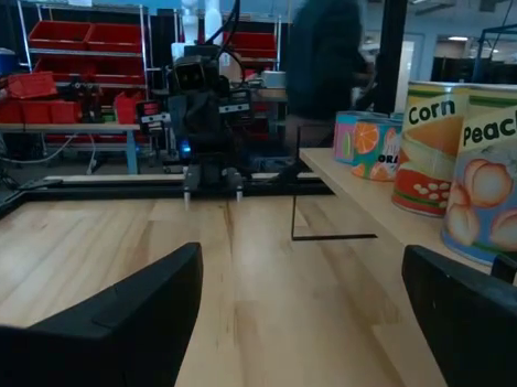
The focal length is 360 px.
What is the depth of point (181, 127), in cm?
54.7
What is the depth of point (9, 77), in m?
2.137
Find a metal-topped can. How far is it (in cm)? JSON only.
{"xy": [437, 99], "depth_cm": 25.3}
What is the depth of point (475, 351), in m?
0.076
